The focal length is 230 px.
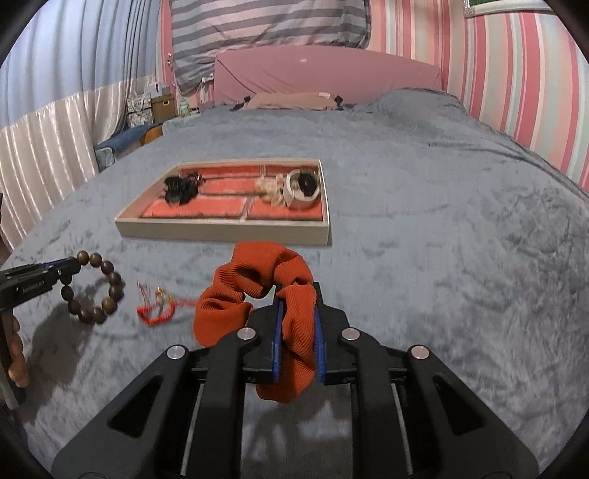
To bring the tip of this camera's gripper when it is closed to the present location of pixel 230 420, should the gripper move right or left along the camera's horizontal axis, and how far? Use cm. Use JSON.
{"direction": "left", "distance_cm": 1.6}

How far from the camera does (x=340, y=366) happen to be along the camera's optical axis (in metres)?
0.063

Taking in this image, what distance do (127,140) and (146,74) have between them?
913mm

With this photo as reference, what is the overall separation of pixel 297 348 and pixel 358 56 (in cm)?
203.1

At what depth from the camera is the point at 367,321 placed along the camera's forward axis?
0.199 meters

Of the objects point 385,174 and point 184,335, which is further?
point 385,174

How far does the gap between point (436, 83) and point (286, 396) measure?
221.3cm

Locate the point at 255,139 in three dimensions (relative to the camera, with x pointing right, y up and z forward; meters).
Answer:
(-0.133, 0.322, 0.717)

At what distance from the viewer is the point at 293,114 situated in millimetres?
1155

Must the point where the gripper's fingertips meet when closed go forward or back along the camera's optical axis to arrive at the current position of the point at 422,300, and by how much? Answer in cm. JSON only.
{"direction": "forward", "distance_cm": 8.2}

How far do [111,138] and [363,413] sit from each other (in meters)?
2.257

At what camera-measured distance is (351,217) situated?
0.341 m

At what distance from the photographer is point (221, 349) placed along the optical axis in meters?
0.066

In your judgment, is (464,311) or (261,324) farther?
(464,311)

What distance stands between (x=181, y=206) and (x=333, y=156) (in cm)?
39.5

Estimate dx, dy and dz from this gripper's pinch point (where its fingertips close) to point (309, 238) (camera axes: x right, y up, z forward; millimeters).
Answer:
(16, 32, 145)

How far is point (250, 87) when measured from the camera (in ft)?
5.242

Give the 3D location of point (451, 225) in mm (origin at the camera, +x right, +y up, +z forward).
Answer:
(258, 14, 311)

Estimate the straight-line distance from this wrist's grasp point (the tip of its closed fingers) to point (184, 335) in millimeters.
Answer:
128

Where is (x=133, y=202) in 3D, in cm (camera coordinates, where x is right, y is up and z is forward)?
(-28.1, 5.5, 32.3)

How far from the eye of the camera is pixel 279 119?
986 mm

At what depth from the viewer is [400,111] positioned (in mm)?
1063

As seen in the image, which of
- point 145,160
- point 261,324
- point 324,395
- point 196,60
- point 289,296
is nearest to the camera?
point 261,324

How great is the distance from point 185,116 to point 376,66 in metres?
1.714

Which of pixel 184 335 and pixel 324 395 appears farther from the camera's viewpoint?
pixel 184 335

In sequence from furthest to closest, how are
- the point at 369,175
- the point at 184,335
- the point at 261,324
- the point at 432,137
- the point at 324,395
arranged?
the point at 432,137
the point at 369,175
the point at 184,335
the point at 324,395
the point at 261,324

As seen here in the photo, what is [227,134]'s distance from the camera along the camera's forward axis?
31.24 inches
